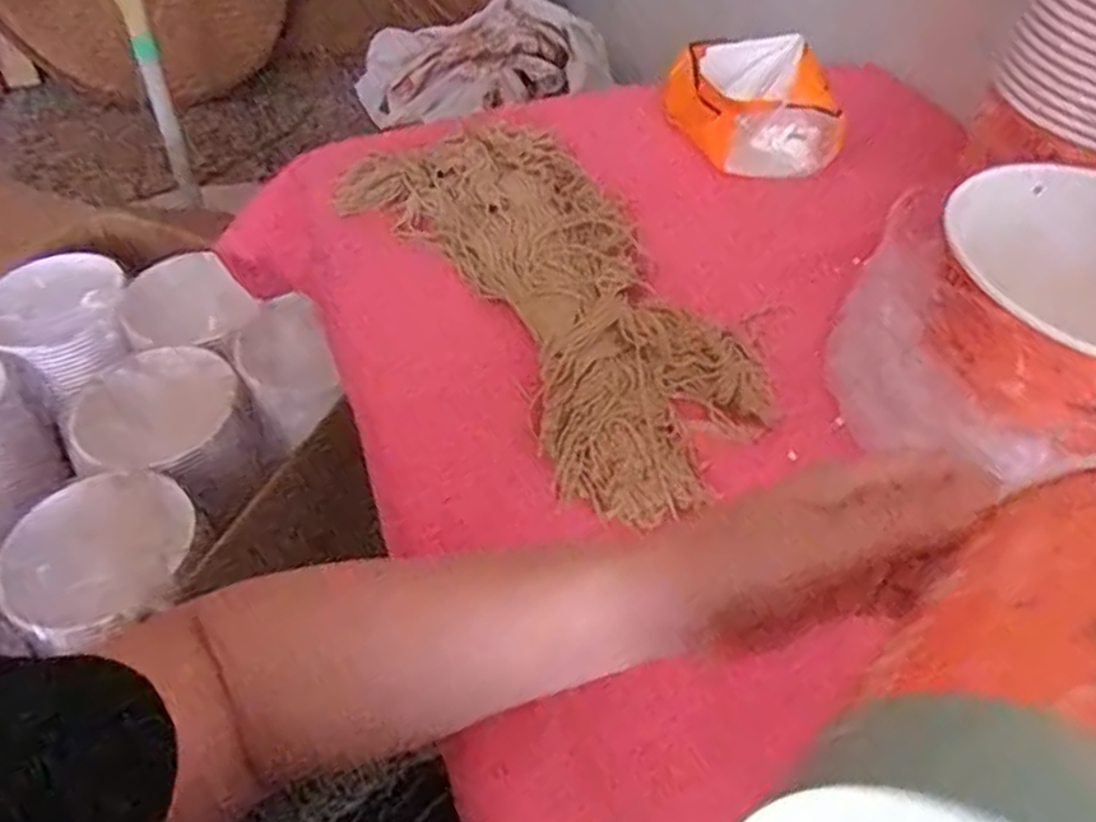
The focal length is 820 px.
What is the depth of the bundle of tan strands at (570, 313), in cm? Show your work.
Opposite edges: (422, 142), (705, 502)
Physical span ≈ 31.1 cm
Span in pixels = √((705 - 422)² + (502 - 142)²) = 458 px
Distance = focal length · physical span / span in pixels = 820 · 31.1 / 458 = 55.7 cm
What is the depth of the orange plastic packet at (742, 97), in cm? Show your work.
Opposite edges: (662, 107), (840, 107)
Physical span ≈ 15.3 cm
Span in pixels = 840 - 662 = 178 px
Distance = focal length · physical span / span in pixels = 820 · 15.3 / 178 = 70.5 cm
